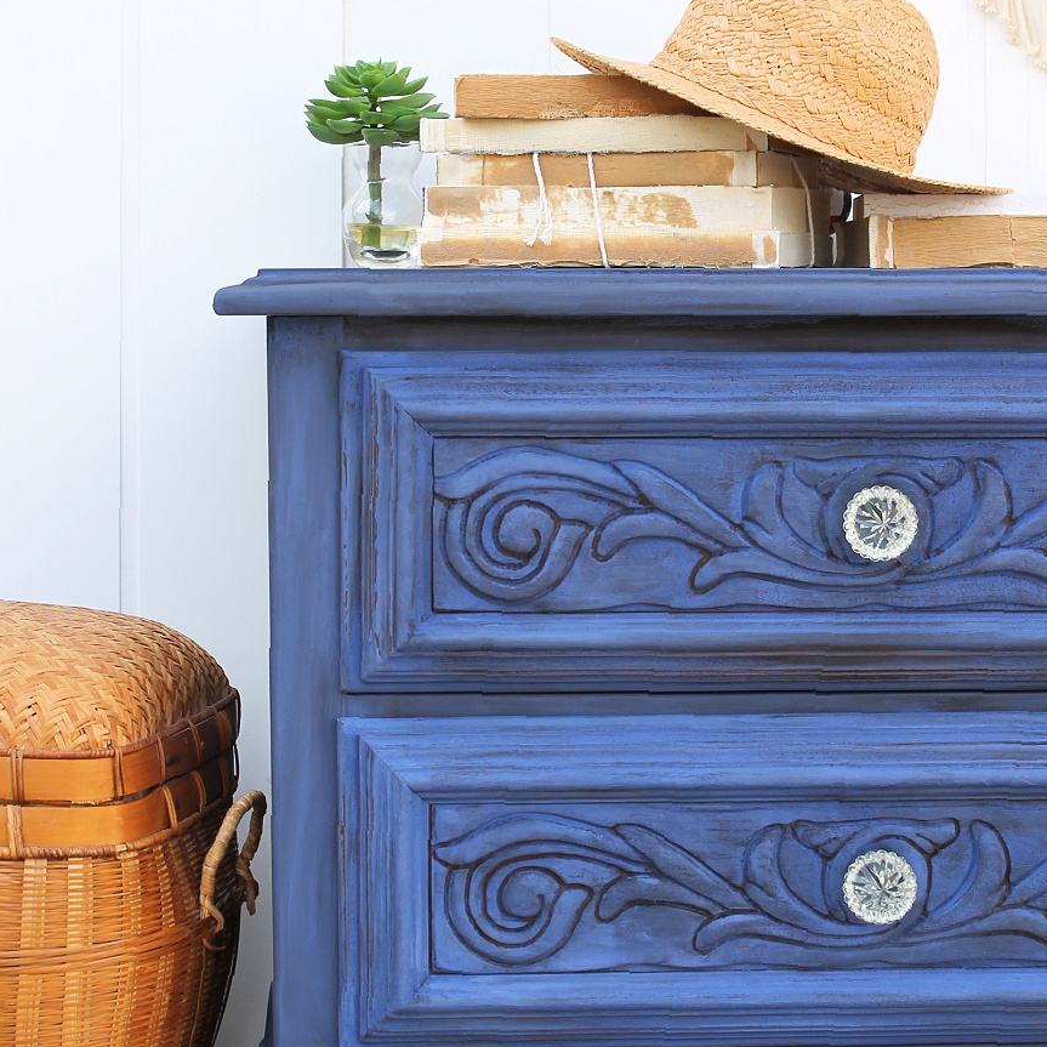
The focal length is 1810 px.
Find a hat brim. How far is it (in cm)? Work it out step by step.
Pixel: (768, 126)
Opposite edges: (552, 39), (1009, 192)
Span in pixels = √((1009 - 552)² + (192 - 39)²) = 482 px
True span ≈ 28.2 cm
Depth = focal length · true span / span in pixels = 1810 · 28.2 / 482 = 105.9 cm
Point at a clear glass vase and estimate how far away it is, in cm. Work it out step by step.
Pixel: (381, 205)
Opposite edges: (376, 143), (383, 267)
Span in pixels = √((383 - 376)² + (267 - 143)²) = 124 px
True span ≈ 8.3 cm
Depth = focal length · true span / span in pixels = 1810 · 8.3 / 124 = 121.2 cm
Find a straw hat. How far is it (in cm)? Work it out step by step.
Pixel: (808, 68)
Opposite edges: (556, 43), (1006, 188)
Span in pixels = √((1006 - 556)² + (188 - 43)²) = 473 px
True span ≈ 28.3 cm
Depth = focal length · true span / span in pixels = 1810 · 28.3 / 473 = 108.3 cm
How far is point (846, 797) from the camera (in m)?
1.008
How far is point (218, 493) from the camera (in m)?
1.320
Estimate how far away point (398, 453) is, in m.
0.989
